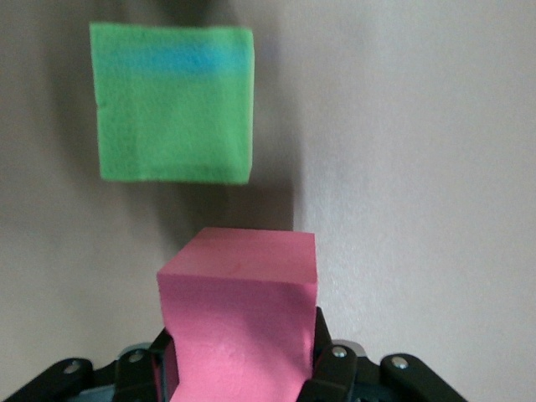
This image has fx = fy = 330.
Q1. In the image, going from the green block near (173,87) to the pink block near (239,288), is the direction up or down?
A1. down

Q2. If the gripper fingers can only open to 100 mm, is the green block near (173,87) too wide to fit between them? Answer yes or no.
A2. no

